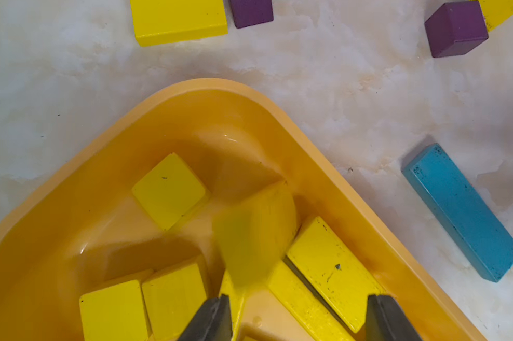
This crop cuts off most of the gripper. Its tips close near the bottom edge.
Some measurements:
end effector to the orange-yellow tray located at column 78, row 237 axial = 0.087 m.
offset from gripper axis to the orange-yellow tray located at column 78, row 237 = 0.124 m to the left; 0.057 m down.
